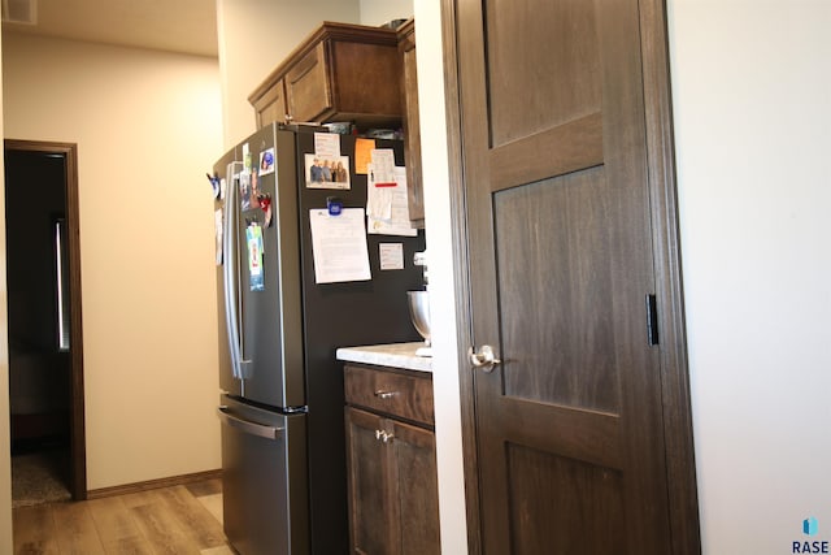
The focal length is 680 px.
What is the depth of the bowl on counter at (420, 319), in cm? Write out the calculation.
Edge pixels: (417, 290), (422, 356)
Real size ≈ 22.4 cm
Apparent size = sqrt((422 - 417)^2 + (356 - 290)^2) = 66 px
Depth = focal length * real size / apparent size = 680 * 22.4 / 66 = 230.8 cm
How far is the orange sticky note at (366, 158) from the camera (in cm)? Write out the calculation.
Edge pixels: (365, 137), (363, 174)
Real size ≈ 13.9 cm
Apparent size = sqrt((365 - 363)^2 + (174 - 137)^2) = 37 px
Depth = focal length * real size / apparent size = 680 * 13.9 / 37 = 255.5 cm
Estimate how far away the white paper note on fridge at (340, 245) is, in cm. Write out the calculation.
Edge pixels: (342, 208), (342, 282)
Real size ≈ 27.3 cm
Apparent size = 282 - 208 = 74 px
Depth = focal length * real size / apparent size = 680 * 27.3 / 74 = 250.9 cm
